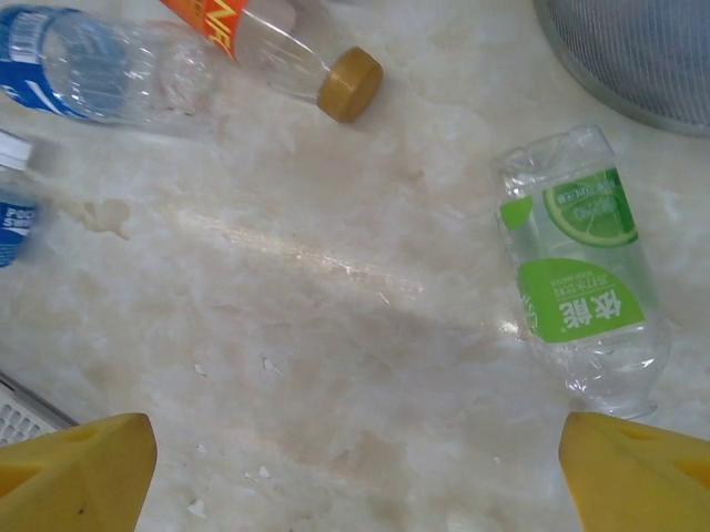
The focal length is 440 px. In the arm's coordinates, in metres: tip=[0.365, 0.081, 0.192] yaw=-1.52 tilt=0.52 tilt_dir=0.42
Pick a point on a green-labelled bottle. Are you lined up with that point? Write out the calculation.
Green-labelled bottle: pixel (577, 277)
Where the gripper would land: (415, 336)
Gap right in the image ≈ 0.079 m
Gap up in the image ≈ 0.035 m
Image right, in the arm's axes = (cos(yaw), sin(yaw)) = (cos(-1.52), sin(-1.52)) = (0.051, -0.999)
Image up, in the arm's axes = (-sin(yaw), cos(yaw)) = (0.999, 0.051)
Move = gap right * image right + gap up * image up = 0.079 * (0.051, -0.999) + 0.035 * (0.999, 0.051) = (0.039, -0.077) m
Goal = tip + move = (0.365, 0.081) + (0.039, -0.077) = (0.404, 0.004) m
Distance to move = sqrt(0.039^2 + (-0.077)^2) = 0.086 m
Lined up (within 0.02 m)? 0.086 >= 0.02, so no
